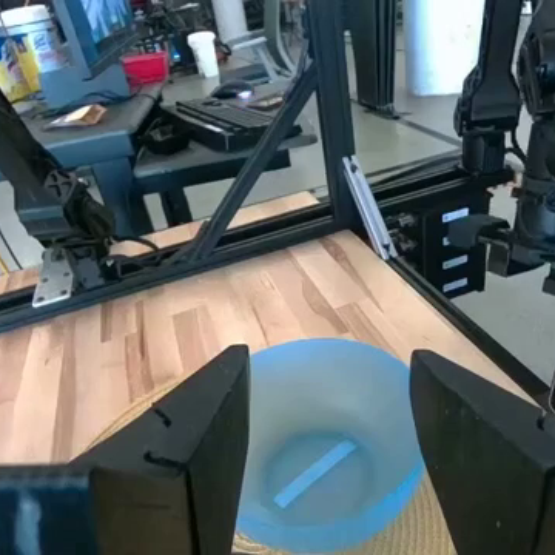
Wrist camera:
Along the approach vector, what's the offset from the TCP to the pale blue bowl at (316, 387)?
About 261 millimeters.
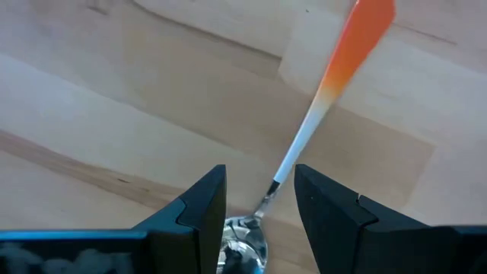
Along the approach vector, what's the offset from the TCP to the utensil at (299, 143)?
About 33 millimeters.
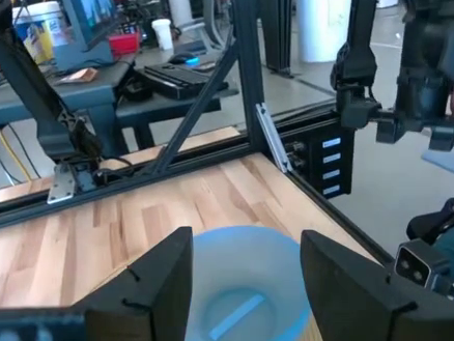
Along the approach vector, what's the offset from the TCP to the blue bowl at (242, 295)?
About 241 millimeters.
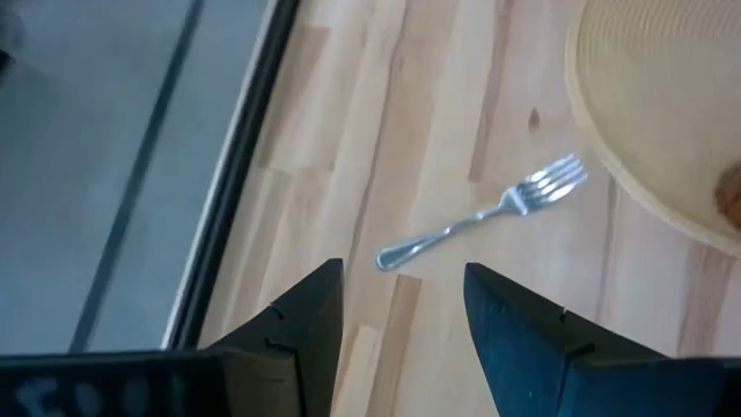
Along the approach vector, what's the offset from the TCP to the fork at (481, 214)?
About 215 millimeters.
